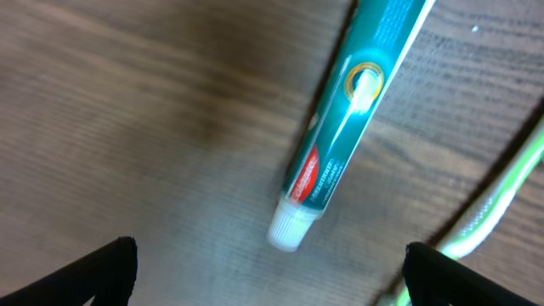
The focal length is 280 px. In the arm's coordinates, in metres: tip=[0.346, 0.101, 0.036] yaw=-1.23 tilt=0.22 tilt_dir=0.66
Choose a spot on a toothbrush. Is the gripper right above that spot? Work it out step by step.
Toothbrush: pixel (473, 228)
Where the gripper would land: (276, 212)
Error right in the picture ≈ 0.095 m
Error up in the picture ≈ -0.010 m
Picture right, in the arm's axes = (cos(yaw), sin(yaw)) = (cos(-1.23), sin(-1.23)) = (0.334, -0.942)
Picture up, in the arm's axes = (-sin(yaw), cos(yaw)) = (0.942, 0.334)
Move = error right × picture right + error up × picture up = 0.095 × (0.334, -0.942) + (-0.010) × (0.942, 0.334) = (0.022, -0.093) m
Target = tip + move = (0.346, 0.101) + (0.022, -0.093) = (0.368, 0.008) m
Distance to move = √(0.022² + (-0.093)²) = 0.096 m
Lined up (within 0.02 m)? 0.096 ≥ 0.02, so no
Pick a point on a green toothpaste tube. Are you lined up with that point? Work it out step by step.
Green toothpaste tube: pixel (386, 19)
Where the gripper would land: (276, 212)
Error right in the picture ≈ 0.039 m
Error up in the picture ≈ 0.080 m
Picture right, in the arm's axes = (cos(yaw), sin(yaw)) = (cos(-1.23), sin(-1.23)) = (0.334, -0.942)
Picture up, in the arm's axes = (-sin(yaw), cos(yaw)) = (0.942, 0.334)
Move = error right × picture right + error up × picture up = 0.039 × (0.334, -0.942) + 0.080 × (0.942, 0.334) = (0.088, -0.010) m
Target = tip + move = (0.346, 0.101) + (0.088, -0.010) = (0.434, 0.091) m
Distance to move = √(0.088² + (-0.010)²) = 0.089 m
Lined up (within 0.02 m)? 0.089 ≥ 0.02, so no
